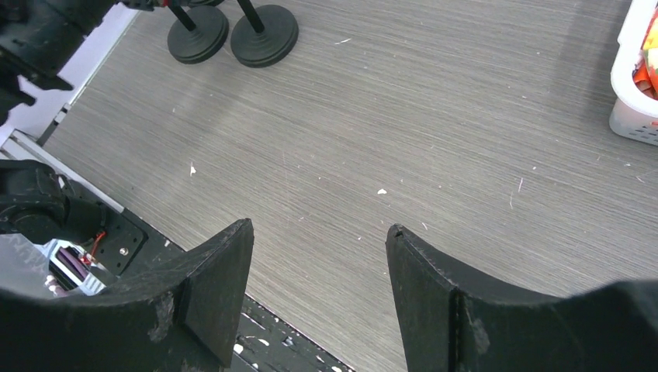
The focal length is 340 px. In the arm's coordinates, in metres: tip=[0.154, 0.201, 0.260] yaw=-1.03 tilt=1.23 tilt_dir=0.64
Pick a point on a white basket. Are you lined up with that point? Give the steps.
White basket: pixel (638, 108)
Spot straight below the gripper: (381, 278)
Offset right in the image ~ 0.224 m
Offset up in the image ~ 0.117 m
Image right, in the arm's axes = (cos(yaw), sin(yaw)) = (cos(-1.03), sin(-1.03)) = (0.515, -0.857)
Image up, in the arm's axes = (-sin(yaw), cos(yaw)) = (0.857, 0.515)
Move = offset right * image right + offset up * image up = 0.224 * (0.515, -0.857) + 0.117 * (0.857, 0.515) = (0.216, -0.132) m
Goal = tip + move = (0.154, 0.201) + (0.216, -0.132) = (0.370, 0.069) m
Length of the move = sqrt(0.216**2 + (-0.132)**2) = 0.253 m
Lined up (within 0.02 m)? 0.253 >= 0.02, so no
